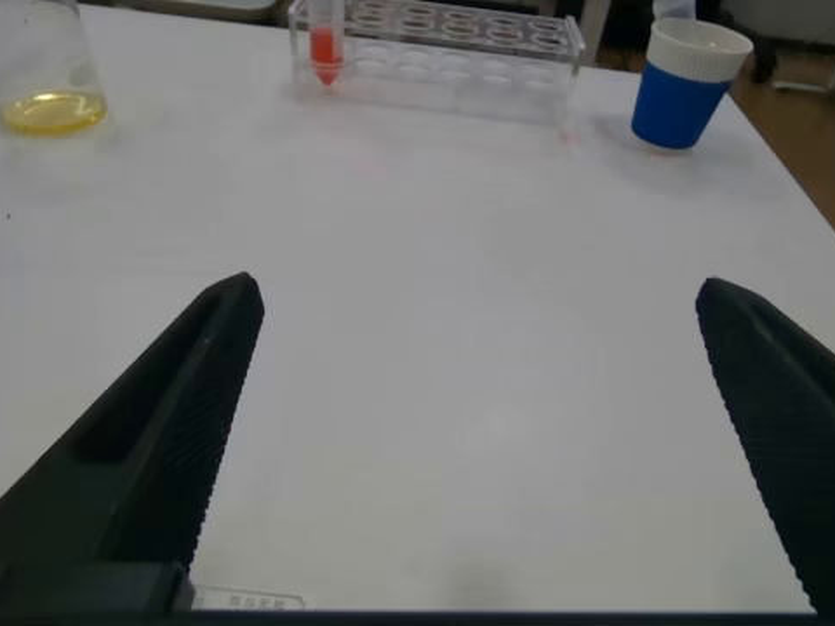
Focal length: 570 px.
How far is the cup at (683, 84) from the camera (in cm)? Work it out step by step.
Physical size ≈ 6.4 cm
Endpoints: (642, 76), (722, 93)
Size in the image = √((722 - 642)² + (93 - 76)²) = 82 px
Depth = focal length × physical size / size in the image = 570 × 6.4 / 82 = 44.5 cm
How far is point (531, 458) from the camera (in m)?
0.260
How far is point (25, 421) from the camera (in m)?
0.247
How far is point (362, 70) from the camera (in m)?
0.500
